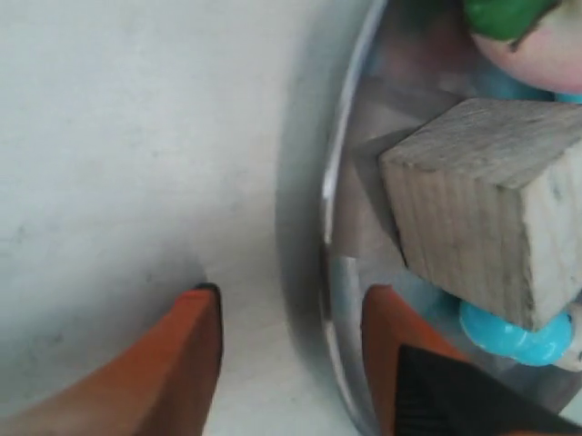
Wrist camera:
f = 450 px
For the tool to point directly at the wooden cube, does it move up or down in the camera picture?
Up.
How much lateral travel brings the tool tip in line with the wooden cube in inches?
1.9 in right.
